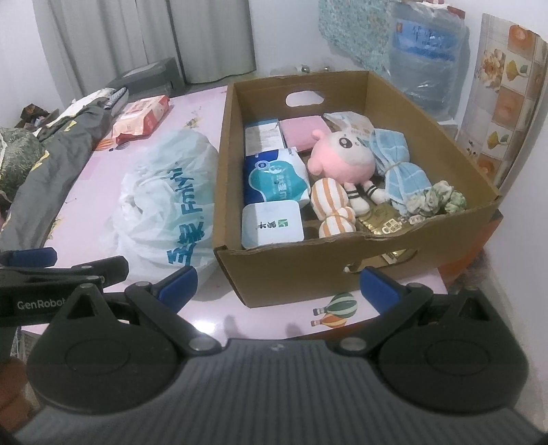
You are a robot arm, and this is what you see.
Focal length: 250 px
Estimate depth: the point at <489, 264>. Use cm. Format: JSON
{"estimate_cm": 73.8}
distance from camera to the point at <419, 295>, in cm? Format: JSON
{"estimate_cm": 7.8}
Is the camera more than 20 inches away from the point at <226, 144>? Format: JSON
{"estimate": false}
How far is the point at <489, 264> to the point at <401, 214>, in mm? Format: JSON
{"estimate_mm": 819}
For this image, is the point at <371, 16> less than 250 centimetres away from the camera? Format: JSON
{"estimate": true}
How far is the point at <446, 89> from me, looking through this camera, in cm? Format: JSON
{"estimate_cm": 66.5}
